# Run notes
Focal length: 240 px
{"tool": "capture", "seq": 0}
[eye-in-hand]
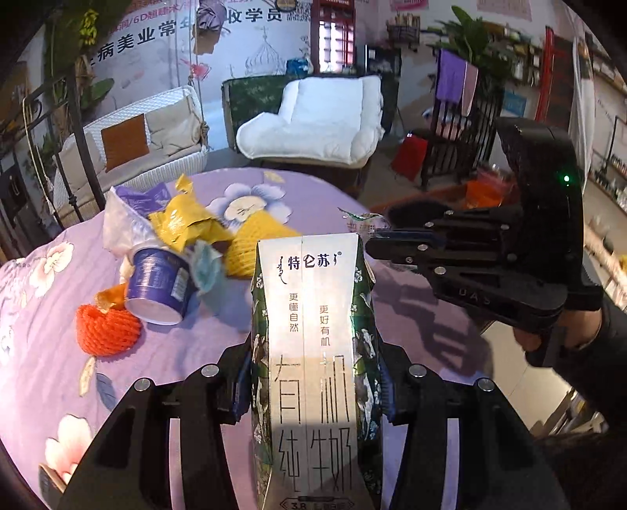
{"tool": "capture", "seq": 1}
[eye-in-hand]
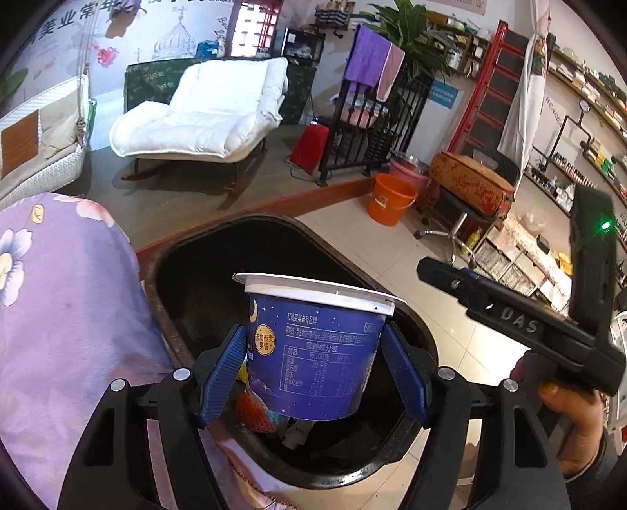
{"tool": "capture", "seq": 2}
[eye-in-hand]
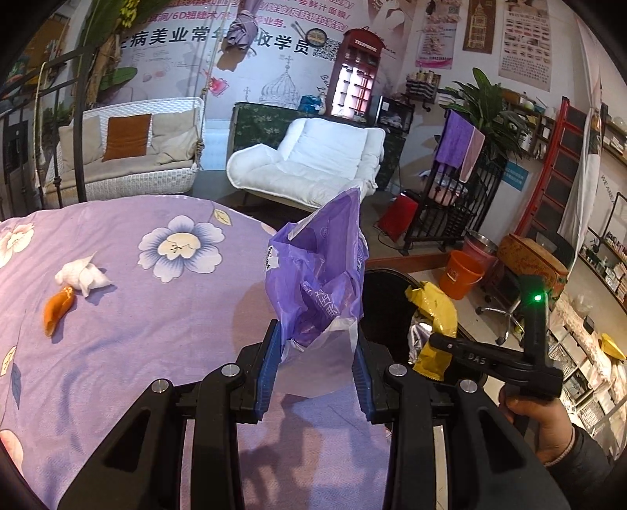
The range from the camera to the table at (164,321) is 215 mm.
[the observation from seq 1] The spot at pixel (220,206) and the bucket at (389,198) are 944 mm apart.
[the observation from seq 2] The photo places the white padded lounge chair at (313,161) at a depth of 1644 mm.
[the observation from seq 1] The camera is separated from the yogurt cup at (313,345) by 90 mm.
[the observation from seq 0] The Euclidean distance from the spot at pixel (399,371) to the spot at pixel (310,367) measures 32 mm.
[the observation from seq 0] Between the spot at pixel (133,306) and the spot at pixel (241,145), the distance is 1189 mm.
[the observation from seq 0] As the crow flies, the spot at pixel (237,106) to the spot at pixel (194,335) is 2152 mm.
